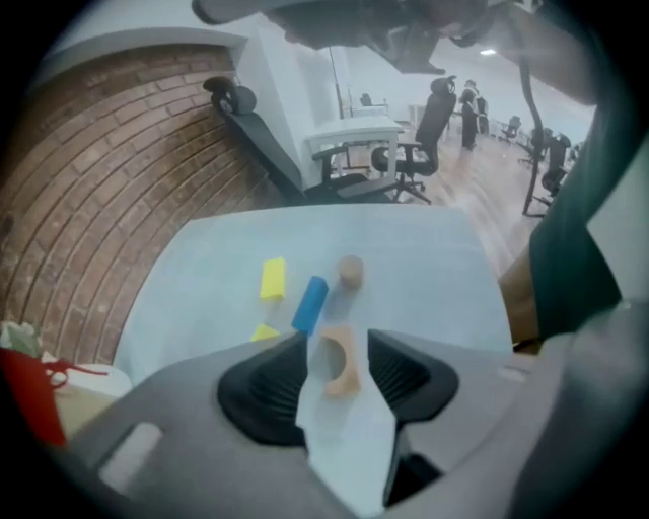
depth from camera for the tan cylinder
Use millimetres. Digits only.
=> 167
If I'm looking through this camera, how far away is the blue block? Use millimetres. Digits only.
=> 153
